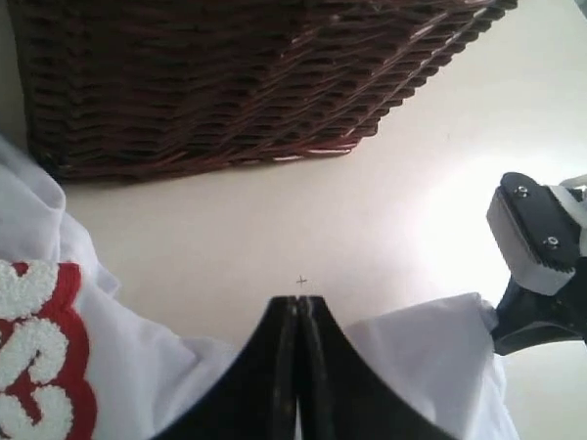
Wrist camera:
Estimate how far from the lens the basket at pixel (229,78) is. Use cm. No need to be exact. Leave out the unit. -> 24
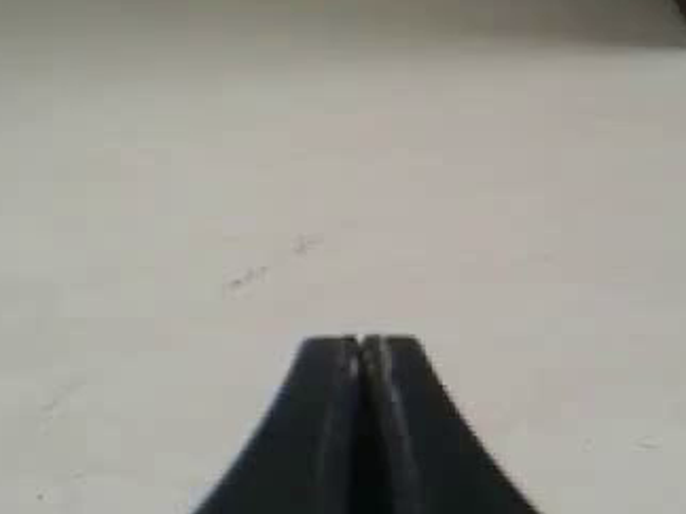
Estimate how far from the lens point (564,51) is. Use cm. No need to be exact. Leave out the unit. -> 47
